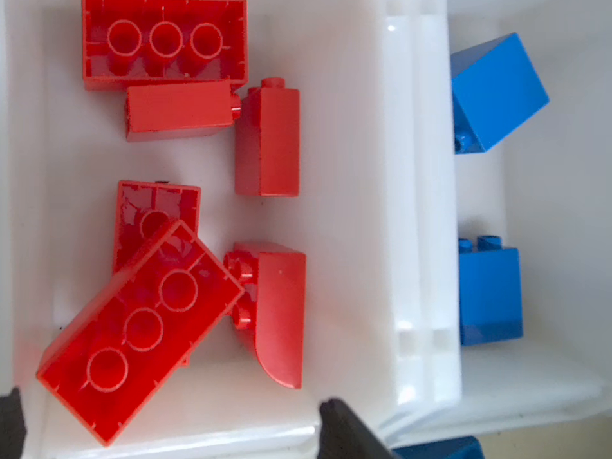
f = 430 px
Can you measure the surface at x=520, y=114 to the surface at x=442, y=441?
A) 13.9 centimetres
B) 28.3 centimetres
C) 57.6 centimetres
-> A
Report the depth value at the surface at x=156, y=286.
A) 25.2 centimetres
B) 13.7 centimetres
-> B
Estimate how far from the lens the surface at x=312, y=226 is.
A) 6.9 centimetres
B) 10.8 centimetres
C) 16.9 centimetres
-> C
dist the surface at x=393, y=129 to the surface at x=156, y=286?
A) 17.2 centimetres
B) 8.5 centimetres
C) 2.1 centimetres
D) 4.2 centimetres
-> B
